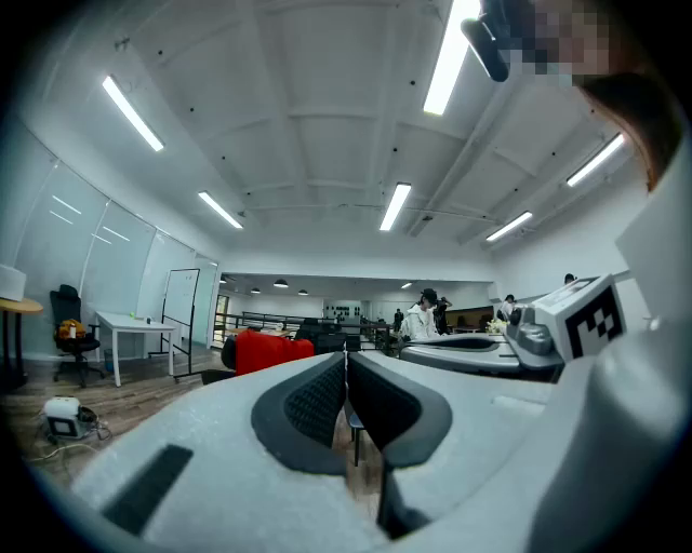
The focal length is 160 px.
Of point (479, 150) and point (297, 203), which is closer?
point (479, 150)

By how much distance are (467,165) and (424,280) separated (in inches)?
119.28

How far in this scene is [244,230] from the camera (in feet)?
15.03

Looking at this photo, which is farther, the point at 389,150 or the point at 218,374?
the point at 389,150

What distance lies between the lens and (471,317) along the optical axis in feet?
16.03

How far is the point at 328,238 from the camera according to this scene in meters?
4.54

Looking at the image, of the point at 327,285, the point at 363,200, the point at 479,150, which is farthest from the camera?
the point at 327,285

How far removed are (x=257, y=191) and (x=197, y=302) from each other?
10.752 ft

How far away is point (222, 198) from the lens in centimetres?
317.2

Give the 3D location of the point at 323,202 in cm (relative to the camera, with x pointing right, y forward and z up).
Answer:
(-56.0, 387.2, 176.1)

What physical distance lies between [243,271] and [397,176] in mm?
4588

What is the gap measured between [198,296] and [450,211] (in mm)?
6801

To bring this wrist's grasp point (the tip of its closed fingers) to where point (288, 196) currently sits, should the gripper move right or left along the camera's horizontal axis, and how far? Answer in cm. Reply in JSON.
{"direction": "left", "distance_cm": 142.2}

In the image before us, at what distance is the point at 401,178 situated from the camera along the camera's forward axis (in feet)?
9.63

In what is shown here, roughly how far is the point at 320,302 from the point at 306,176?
179.67 inches

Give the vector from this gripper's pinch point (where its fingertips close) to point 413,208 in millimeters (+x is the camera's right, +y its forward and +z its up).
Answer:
(1221, 2639, 1222)

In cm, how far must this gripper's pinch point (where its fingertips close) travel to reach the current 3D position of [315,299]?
649.9

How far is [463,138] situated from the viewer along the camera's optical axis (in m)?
1.82

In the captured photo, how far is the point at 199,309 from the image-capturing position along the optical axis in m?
3.44

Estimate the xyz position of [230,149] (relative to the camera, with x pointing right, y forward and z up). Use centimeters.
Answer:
(-212.1, 219.6, 227.3)

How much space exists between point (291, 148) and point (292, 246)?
258.7 cm

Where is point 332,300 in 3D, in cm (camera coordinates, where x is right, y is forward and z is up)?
(-52.0, 606.5, -106.0)

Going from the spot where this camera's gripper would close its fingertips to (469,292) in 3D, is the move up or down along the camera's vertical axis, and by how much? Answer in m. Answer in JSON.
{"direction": "down", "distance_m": 0.634}

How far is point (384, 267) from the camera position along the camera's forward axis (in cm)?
437.8

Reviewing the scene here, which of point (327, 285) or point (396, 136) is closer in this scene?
point (396, 136)

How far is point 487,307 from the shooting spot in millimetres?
4390

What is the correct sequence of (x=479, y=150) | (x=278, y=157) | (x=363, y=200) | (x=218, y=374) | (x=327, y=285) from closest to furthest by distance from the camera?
(x=218, y=374) → (x=479, y=150) → (x=278, y=157) → (x=363, y=200) → (x=327, y=285)
